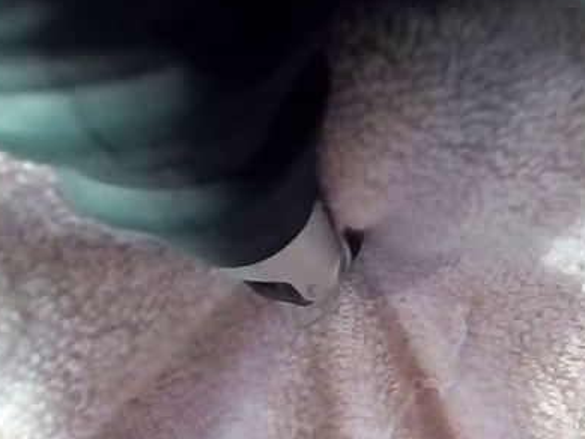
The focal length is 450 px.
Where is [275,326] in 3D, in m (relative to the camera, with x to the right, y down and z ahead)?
(-0.004, 0.025, 0.104)

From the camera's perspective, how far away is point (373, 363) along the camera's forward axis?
0.102 meters

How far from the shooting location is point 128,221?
76mm

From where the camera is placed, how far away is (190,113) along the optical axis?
0.186 ft

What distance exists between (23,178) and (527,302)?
0.315 ft

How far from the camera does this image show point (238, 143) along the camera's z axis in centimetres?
6.5

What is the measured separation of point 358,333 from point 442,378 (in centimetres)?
2.1

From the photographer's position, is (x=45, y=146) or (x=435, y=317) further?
(x=435, y=317)

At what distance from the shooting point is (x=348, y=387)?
10.2 centimetres

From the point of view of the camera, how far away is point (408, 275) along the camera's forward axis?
0.329 ft

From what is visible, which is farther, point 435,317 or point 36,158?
point 435,317

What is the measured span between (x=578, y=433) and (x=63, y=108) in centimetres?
10.0

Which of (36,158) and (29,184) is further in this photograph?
(29,184)

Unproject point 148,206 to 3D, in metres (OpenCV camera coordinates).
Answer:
(-0.022, -0.002, 0.073)

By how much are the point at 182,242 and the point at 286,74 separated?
1.36 inches

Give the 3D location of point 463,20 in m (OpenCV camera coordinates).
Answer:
(0.030, -0.035, 0.079)

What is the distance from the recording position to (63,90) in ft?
0.164

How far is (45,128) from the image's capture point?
49 mm

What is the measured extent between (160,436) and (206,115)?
0.072m

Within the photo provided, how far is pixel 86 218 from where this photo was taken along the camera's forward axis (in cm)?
8.6
